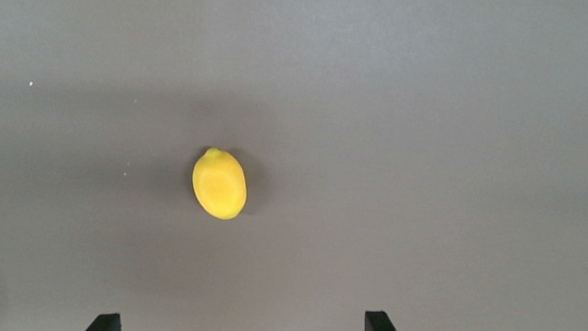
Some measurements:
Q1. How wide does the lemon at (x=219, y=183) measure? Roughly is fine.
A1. 8cm

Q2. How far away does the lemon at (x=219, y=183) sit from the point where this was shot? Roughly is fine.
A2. 49cm

